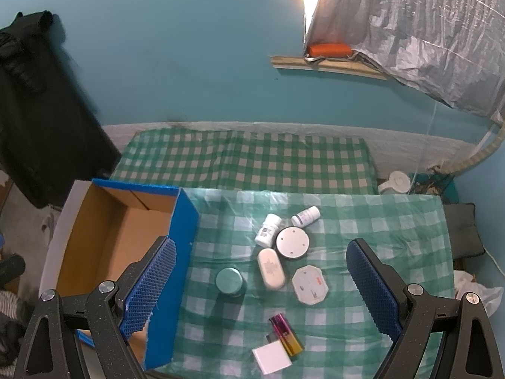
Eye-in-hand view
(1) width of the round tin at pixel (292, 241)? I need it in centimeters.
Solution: In reality, the round tin at pixel (292, 241) is 5.9cm wide.
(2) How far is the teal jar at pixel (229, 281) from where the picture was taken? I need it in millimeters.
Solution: Relative to the camera, the teal jar at pixel (229, 281) sits at a depth of 324mm.
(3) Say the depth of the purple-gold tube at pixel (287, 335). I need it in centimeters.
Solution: Along the camera's viewing axis, the purple-gold tube at pixel (287, 335) is 31.4cm out.
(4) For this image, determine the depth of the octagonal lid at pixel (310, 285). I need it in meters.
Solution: The octagonal lid at pixel (310, 285) has a depth from the camera of 0.349m.
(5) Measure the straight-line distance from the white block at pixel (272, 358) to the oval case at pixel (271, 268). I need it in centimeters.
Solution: The distance from the white block at pixel (272, 358) to the oval case at pixel (271, 268) is 15.6cm.
